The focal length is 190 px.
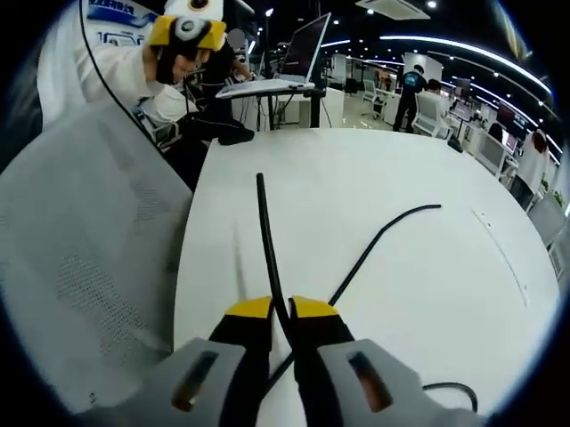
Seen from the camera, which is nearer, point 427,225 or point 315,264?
point 315,264

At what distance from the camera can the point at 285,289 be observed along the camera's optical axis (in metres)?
0.181

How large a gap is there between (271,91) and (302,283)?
0.452 meters

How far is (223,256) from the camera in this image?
210 millimetres

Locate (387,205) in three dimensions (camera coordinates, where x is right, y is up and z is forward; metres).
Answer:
(0.170, 0.016, 0.277)

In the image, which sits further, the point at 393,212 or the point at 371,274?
the point at 393,212

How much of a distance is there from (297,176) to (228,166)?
0.146m

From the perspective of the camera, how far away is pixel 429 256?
0.650 feet

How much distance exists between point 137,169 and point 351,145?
0.477 metres

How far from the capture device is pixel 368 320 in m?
0.150

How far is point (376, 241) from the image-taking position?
0.219 meters

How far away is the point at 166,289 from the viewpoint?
18.5 cm

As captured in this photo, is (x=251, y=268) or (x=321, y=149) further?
(x=321, y=149)

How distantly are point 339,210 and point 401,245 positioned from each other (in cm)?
10.4

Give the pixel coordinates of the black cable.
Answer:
(265, 231)

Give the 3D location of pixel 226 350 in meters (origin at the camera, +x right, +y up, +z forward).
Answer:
(-0.021, -0.049, 0.052)

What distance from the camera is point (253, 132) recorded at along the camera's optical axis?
1.605 feet

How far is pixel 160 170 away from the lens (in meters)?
0.247
